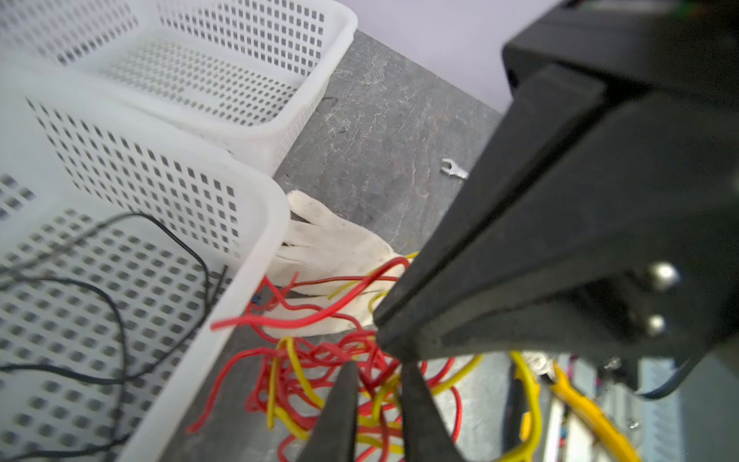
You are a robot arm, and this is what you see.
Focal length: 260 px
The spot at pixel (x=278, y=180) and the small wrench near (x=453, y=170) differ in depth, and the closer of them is the spot at pixel (x=278, y=180).
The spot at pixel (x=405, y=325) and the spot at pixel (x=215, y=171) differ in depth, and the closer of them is the spot at pixel (x=405, y=325).
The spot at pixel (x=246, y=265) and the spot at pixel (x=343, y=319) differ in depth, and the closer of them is the spot at pixel (x=246, y=265).
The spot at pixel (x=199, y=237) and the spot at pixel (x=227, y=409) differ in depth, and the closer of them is the spot at pixel (x=227, y=409).
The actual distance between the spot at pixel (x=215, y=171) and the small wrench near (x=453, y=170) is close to 29.8 cm.
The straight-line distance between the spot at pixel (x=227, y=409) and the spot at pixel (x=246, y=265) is 12.6 cm.
